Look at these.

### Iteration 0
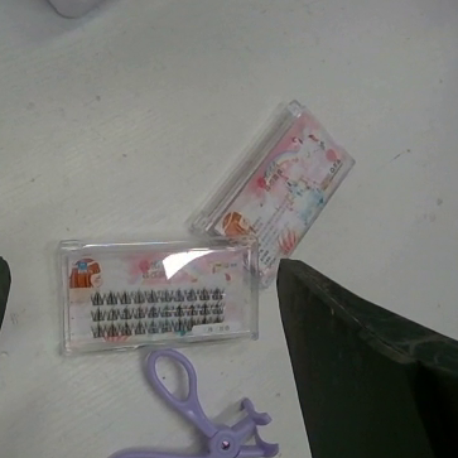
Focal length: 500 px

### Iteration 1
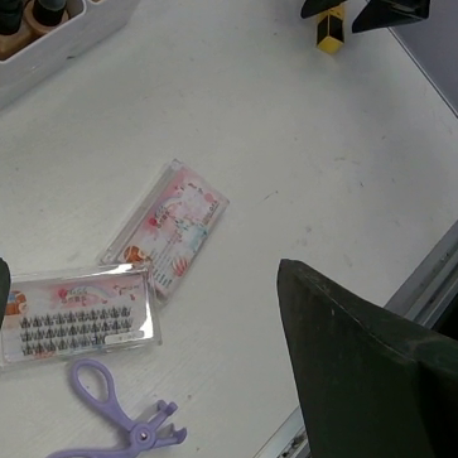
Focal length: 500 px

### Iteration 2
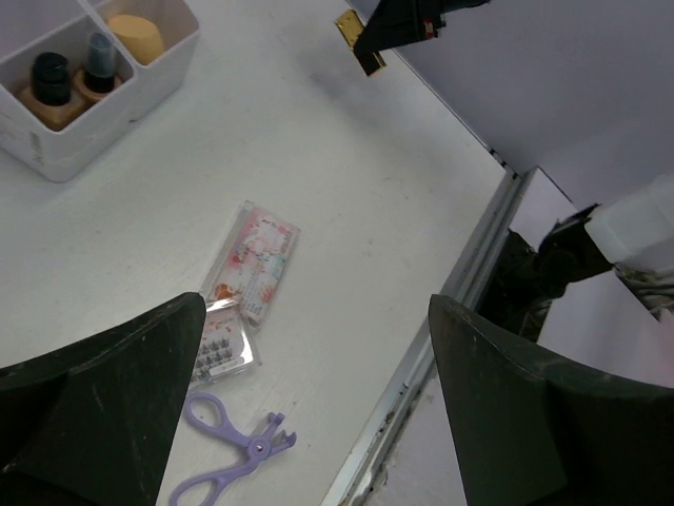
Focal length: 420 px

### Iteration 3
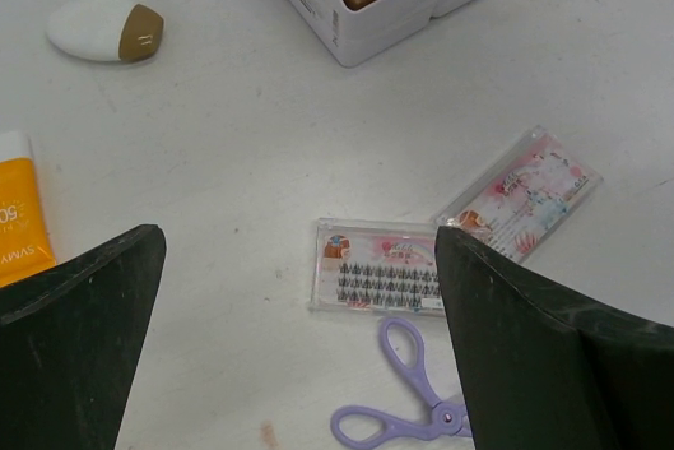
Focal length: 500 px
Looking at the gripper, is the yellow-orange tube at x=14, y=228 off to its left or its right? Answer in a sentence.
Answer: Relative to the end effector, the yellow-orange tube at x=14, y=228 falls on the left.
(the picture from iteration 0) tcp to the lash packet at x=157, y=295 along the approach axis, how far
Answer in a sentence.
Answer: Looking down the gripper's axis, the fingertips are behind the lash packet at x=157, y=295 by 6.7 cm.
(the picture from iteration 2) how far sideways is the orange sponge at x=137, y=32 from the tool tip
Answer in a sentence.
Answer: The left/right gap between the gripper fingers and the orange sponge at x=137, y=32 measures 15.5 cm left.
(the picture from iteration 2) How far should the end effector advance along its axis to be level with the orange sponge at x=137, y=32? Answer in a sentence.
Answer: The axial distance from the jaws to the orange sponge at x=137, y=32 is 27.5 cm.
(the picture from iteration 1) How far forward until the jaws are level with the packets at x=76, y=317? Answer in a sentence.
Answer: The forward distance from the fingertips along the tool axis to the packets at x=76, y=317 is 8.8 cm.
